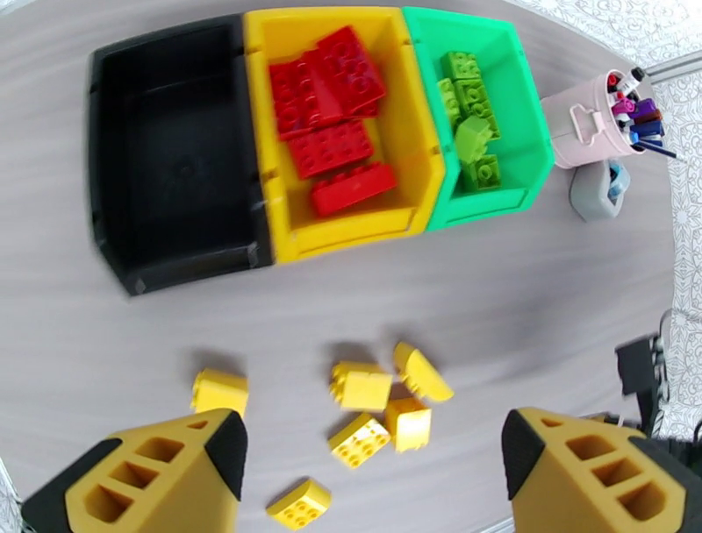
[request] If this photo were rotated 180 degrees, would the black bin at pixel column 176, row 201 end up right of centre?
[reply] yes
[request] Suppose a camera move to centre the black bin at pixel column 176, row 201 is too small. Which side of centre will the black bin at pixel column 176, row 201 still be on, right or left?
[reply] left
